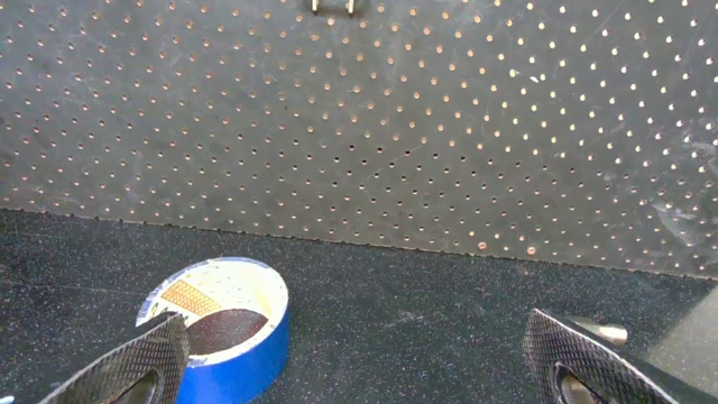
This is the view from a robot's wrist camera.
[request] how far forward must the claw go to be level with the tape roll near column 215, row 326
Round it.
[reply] 0.13 metres
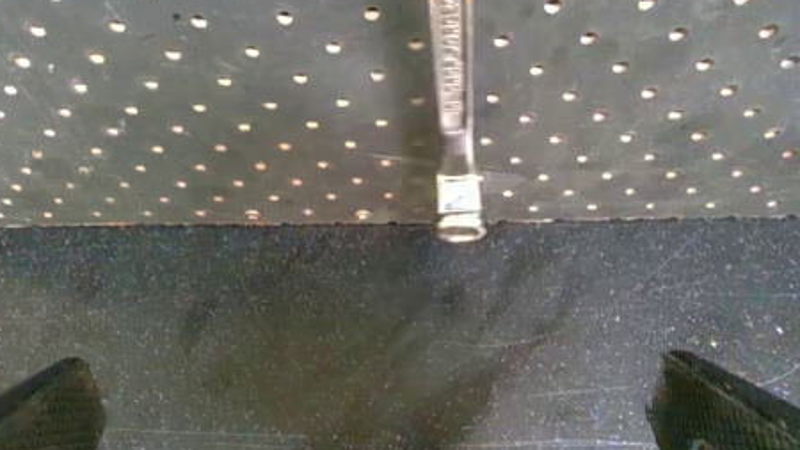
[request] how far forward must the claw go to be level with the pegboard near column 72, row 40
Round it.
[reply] 0.11 metres
